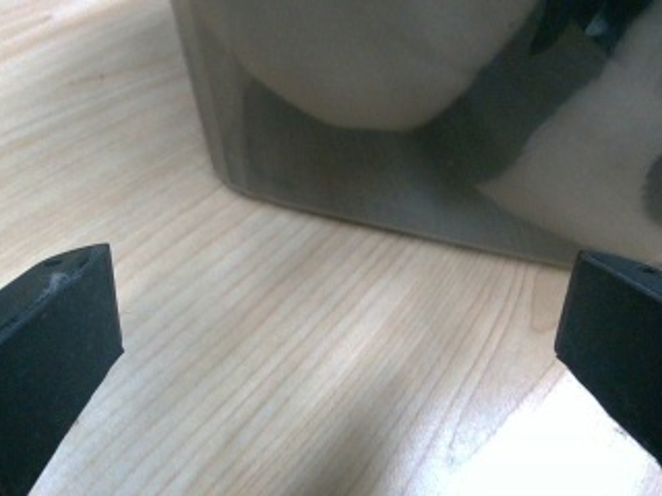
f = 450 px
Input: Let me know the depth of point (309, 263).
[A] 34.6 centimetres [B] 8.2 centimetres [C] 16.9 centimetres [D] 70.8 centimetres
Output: C
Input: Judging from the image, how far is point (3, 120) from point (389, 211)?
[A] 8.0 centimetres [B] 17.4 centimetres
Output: B
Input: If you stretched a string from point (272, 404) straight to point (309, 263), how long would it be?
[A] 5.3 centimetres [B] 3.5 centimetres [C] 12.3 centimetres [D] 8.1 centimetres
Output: A
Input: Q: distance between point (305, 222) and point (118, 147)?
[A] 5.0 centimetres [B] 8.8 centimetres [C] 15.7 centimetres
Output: B
